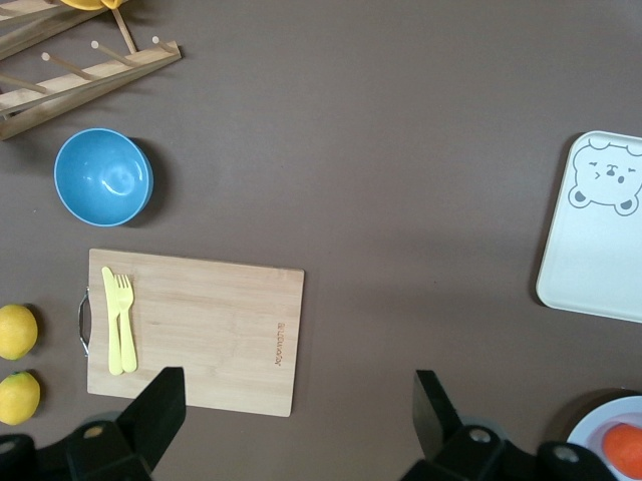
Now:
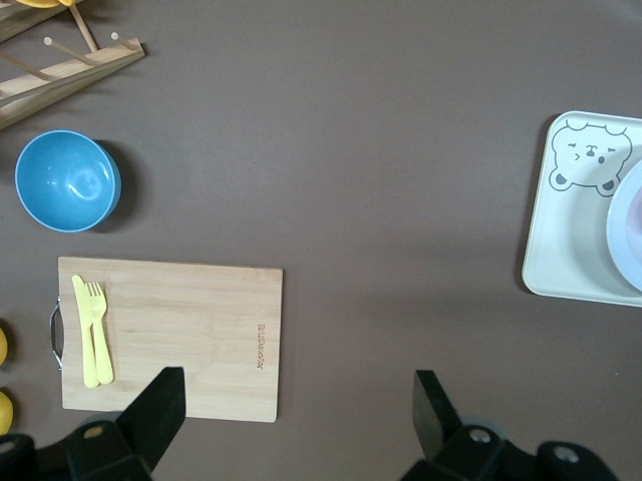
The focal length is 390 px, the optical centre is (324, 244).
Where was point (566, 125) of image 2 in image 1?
[588, 144]
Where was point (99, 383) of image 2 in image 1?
[123, 371]
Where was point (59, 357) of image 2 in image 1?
[86, 344]
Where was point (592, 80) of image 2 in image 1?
[617, 101]
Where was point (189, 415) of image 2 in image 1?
[204, 408]
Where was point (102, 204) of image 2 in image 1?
[134, 201]
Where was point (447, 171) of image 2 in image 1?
[469, 184]
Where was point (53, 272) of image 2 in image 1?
[84, 263]
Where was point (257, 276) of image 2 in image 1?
[279, 276]
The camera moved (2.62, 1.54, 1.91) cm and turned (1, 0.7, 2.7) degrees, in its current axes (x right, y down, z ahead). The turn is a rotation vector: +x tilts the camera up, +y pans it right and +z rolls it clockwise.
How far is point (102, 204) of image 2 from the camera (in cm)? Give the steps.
Match in image 1: (134, 201)
Lens distortion: small
Corrected for the turn = (134, 201) rotated by (-1, -0.7, -2.7) degrees = (127, 217)
Shift in x = 127 − 102 = 25 px
Pixels from centre = 127 − 324 = -197 px
Depth = (focal length × move right − pixels from centre × move ahead) ÷ shift = (390 × 2.62 − (-197) × 1.91) ÷ 25 = (1021.8 − (-376.27)) ÷ 25 = 1398.07 ÷ 25 = 55.9 cm
